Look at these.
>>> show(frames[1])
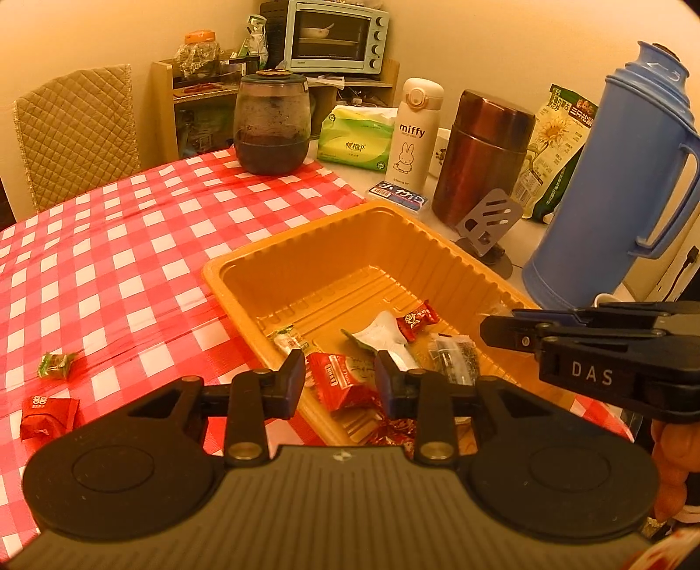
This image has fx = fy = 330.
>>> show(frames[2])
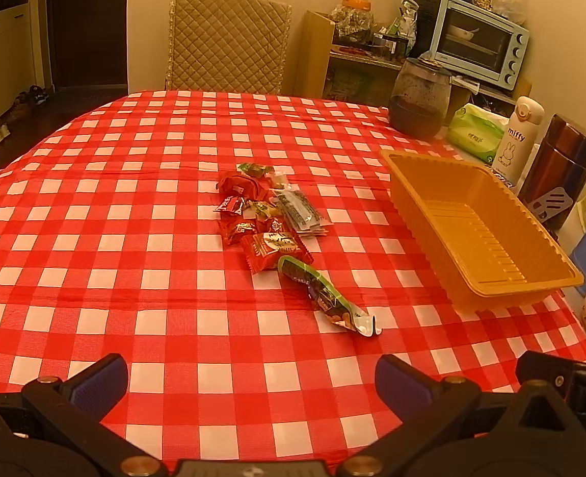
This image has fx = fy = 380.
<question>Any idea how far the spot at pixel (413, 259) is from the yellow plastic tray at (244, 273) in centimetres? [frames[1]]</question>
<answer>17cm</answer>
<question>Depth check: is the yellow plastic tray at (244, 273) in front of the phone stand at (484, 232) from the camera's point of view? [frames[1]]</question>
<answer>yes</answer>
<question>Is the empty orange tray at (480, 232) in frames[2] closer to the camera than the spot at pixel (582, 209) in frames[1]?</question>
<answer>no</answer>
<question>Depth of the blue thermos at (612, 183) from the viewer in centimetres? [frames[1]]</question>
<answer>24cm</answer>
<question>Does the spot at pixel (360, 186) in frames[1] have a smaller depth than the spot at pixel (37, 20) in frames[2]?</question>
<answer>yes</answer>
